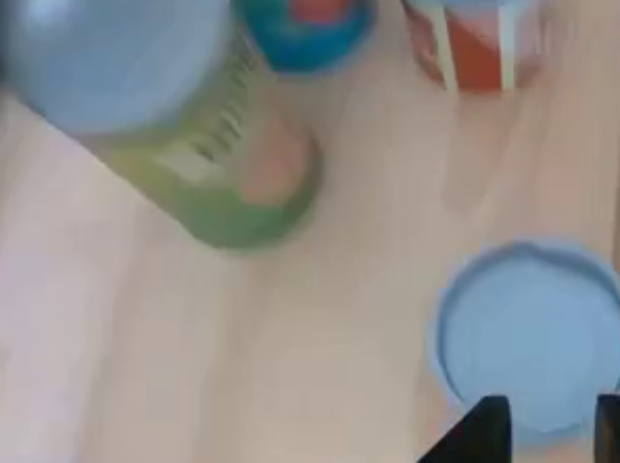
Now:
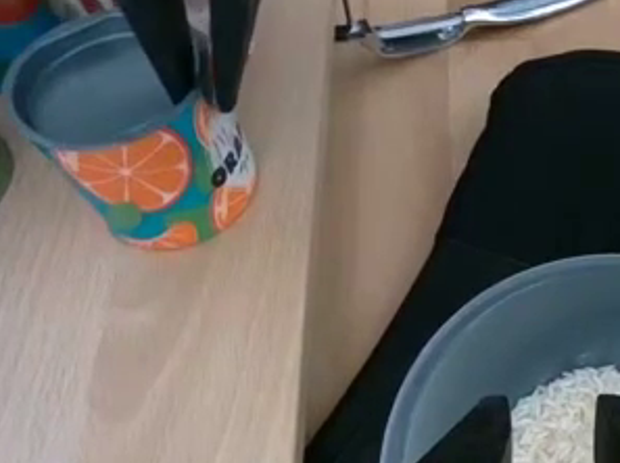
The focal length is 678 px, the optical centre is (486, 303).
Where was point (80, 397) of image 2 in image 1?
[403, 422]
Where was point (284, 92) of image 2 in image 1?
[583, 116]
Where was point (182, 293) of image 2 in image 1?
[488, 332]
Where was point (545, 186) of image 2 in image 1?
out of view
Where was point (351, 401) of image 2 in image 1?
hidden
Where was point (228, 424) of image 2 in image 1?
out of view
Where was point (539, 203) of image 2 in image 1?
out of view
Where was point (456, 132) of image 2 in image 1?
out of view
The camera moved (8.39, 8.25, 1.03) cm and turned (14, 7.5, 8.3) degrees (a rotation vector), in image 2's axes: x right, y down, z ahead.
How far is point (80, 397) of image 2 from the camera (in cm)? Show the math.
Same point in image 1: (403, 422)
Lens distortion: small
With the camera's turn undone = (403, 422) rotated by (-14, -7.5, -8.3) degrees = (333, 629)
Parallax in x = 333 - 80 = 253 px
Pixels from centre = 333 - 486 = -153 px
Depth = (focal length * move right - pixels from centre * move ahead) / parallax = (678 * 8.39 - (-153) * 1.03) / 253 = (5688.42 - (-157.59)) / 253 = 5846.01 / 253 = 23.1 cm
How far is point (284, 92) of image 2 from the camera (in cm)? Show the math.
Same point in image 1: (583, 116)
Lens distortion: small
With the camera's turn undone = (583, 116) rotated by (-14, -7.5, -8.3) degrees = (477, 282)
Parallax in x = 477 - 284 = 193 px
Pixels from centre = 477 - 486 = -9 px
Depth = (focal length * move right - pixels from centre * move ahead) / parallax = (678 * 8.39 - (-9) * 1.03) / 193 = (5688.42 - (-9.27)) / 193 = 5697.69 / 193 = 29.5 cm
